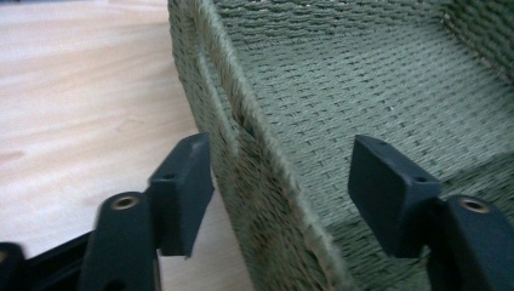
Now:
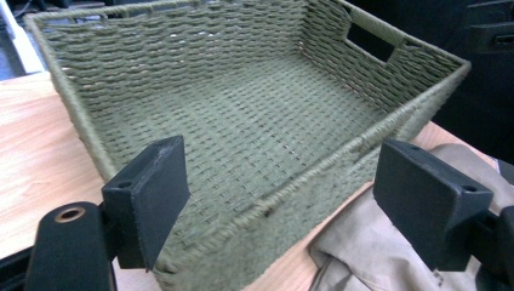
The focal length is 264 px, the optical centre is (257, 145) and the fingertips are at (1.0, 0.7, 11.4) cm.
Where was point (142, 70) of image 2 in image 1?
[262, 8]
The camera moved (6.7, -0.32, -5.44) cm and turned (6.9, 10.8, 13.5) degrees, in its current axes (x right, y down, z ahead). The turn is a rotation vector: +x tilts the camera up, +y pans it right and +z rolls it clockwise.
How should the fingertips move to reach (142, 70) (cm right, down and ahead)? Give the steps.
In image 1: (262, 8)
Lens distortion: small
Corrected for the turn = (262, 8) rotated by (-6.9, -10.8, -13.5) degrees = (185, 51)
Shift in x = 185 - 142 = 43 px
Pixels from centre = 185 - 257 = -72 px
Depth = (focal length · move right - pixels from centre · move ahead) / shift = (264 · 6.7 - (-72) · (-5.44)) / 43 = (1768.8 - 391.68) / 43 = 1377.12 / 43 = 32.0 cm
Right of the camera = (x - centre x) · depth / focal length = (142 - 257) · 32.0 / 264 = -13.9 cm
Down from the camera = (y - centre y) · depth / focal length = (70 - 145) · 32.0 / 264 = -9.1 cm
From the fingertips = (right, down, depth) - fingertips = (-13.9, -9.1, 32.0) - (1.0, 0.7, 11.4) = (-14.9, -9.8, 20.6) cm
Between the fingers? no
